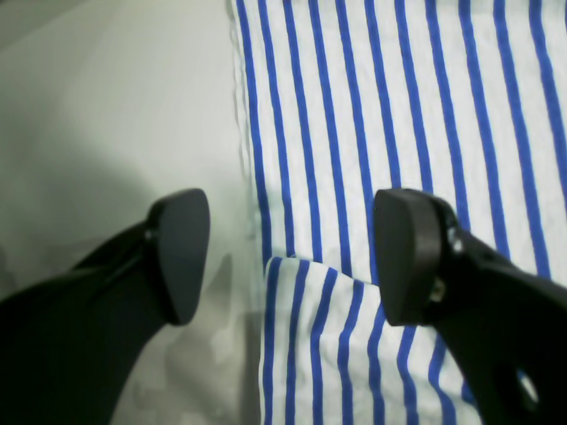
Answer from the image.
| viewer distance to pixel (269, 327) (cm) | 21.4 |
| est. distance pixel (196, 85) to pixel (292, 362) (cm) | 21.2 |
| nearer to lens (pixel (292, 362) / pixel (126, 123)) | pixel (292, 362) |
